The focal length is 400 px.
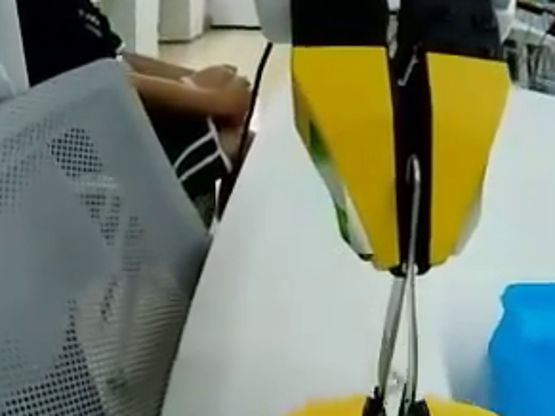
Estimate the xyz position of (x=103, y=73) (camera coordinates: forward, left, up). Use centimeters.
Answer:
(24.7, 12.3, 8.8)

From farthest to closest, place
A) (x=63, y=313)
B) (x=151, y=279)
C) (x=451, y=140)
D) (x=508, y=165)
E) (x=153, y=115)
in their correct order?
(x=153, y=115), (x=508, y=165), (x=151, y=279), (x=63, y=313), (x=451, y=140)

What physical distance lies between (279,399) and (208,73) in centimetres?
85.3

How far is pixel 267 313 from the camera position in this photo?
0.261 meters

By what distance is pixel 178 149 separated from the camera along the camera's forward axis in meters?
0.874

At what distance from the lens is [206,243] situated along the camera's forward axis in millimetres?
332

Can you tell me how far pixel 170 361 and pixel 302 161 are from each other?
24.5 cm

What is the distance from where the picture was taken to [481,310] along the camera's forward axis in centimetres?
25.4

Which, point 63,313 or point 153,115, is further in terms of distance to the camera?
point 153,115

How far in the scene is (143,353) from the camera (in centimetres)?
26.0

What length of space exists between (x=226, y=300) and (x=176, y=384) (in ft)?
0.235

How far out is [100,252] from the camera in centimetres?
25.5

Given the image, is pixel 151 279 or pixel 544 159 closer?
pixel 151 279

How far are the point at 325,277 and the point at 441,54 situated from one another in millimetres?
223

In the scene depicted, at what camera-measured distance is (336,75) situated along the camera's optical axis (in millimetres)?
80

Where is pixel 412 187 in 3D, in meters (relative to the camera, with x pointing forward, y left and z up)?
(0.080, -0.028, 0.004)

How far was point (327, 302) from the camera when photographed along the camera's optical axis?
268 mm

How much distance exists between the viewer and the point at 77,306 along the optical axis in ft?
0.758

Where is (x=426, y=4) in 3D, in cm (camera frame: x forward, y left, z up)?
(8.5, -3.3, 5.1)

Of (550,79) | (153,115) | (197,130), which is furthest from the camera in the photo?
(550,79)

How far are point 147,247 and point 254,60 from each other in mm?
3411

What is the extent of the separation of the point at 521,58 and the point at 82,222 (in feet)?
8.368
